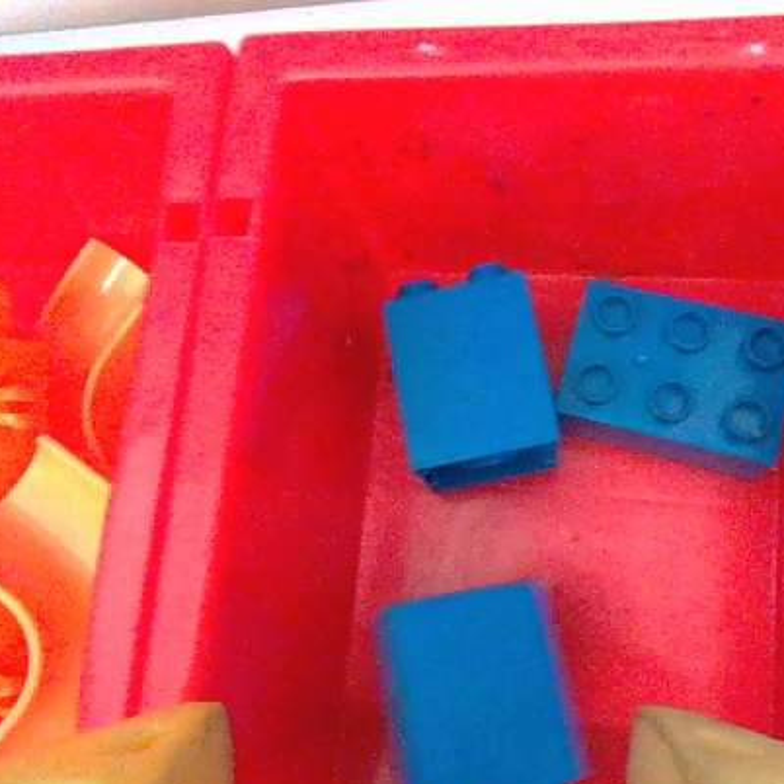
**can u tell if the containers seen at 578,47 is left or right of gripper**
right

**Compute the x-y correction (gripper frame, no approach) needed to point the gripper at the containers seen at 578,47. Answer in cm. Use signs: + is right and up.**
2.3, 7.8

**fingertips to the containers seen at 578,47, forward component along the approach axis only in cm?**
6.8

